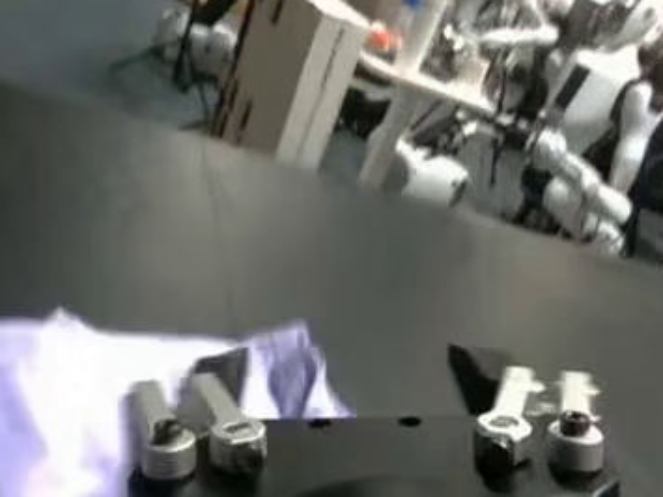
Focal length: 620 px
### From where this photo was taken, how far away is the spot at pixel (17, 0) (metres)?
3.59 m

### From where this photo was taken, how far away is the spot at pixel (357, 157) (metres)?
3.40 m

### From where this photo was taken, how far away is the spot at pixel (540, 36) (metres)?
2.64 m

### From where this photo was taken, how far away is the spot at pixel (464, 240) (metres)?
0.66 m

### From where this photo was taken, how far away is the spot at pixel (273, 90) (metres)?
1.49 m

